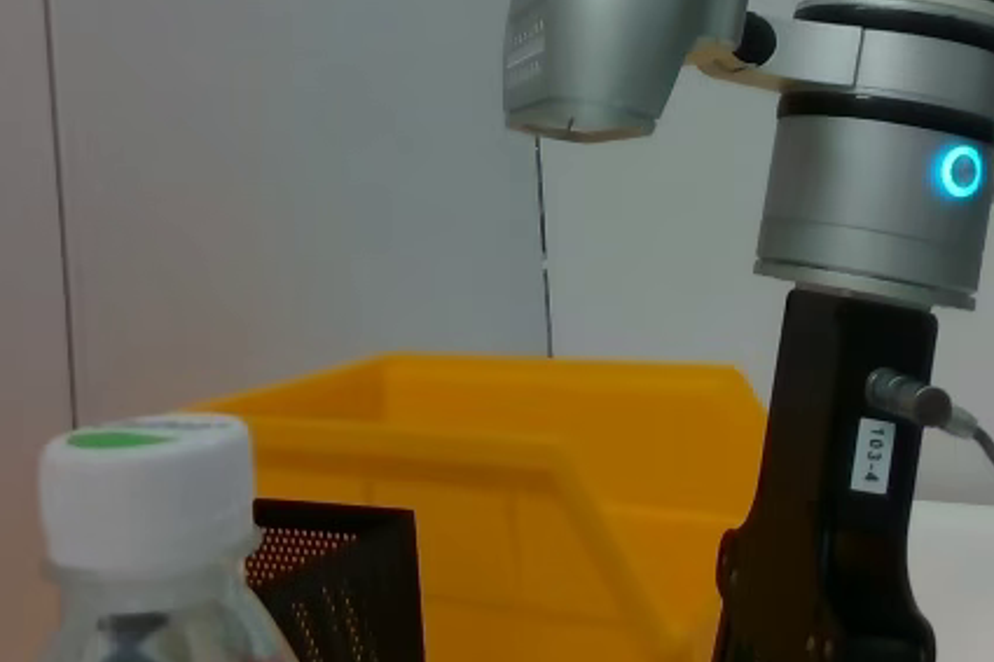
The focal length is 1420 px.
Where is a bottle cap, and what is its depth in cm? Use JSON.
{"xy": [143, 497], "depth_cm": 20.7}
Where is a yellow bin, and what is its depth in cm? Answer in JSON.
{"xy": [576, 490], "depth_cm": 45.9}
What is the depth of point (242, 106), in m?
0.681
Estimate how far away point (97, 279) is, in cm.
59.6
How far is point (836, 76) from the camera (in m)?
0.387
